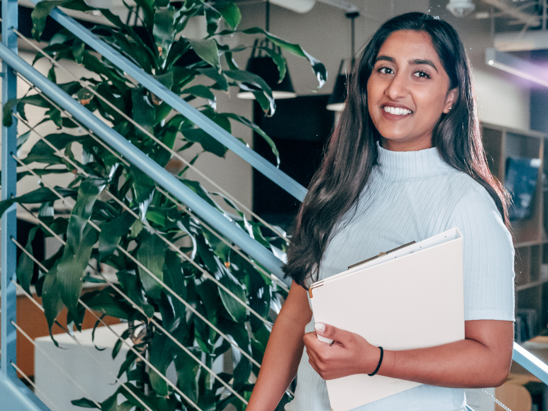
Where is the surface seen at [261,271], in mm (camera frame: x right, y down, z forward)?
(-34, 174, 1791)

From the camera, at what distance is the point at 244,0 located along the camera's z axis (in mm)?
6128

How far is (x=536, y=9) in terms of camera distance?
20.6 ft

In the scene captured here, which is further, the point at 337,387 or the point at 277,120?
the point at 277,120

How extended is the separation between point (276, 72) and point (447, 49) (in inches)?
146

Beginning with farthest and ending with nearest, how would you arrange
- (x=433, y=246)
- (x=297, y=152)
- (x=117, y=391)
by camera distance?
(x=297, y=152)
(x=117, y=391)
(x=433, y=246)

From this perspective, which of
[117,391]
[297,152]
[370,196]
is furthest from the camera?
[297,152]

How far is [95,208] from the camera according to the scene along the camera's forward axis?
1767mm

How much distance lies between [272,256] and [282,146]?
4568 mm

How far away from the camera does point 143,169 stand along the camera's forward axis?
1436mm

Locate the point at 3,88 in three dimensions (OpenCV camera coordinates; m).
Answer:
(-0.66, -0.29, 1.65)

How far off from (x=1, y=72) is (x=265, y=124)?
4350 millimetres

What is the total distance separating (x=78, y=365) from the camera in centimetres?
328

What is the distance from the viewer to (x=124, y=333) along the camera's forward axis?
1.95 meters

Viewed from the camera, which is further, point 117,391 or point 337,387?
point 117,391

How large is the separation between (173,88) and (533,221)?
5259 millimetres

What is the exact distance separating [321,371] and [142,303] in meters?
0.90

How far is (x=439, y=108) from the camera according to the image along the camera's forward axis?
1.06 meters

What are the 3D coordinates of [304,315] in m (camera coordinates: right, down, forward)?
(0.05, 0.20, 1.21)

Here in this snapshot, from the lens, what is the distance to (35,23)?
165 cm

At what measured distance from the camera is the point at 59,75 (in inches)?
204

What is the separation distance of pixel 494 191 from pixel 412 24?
0.96ft
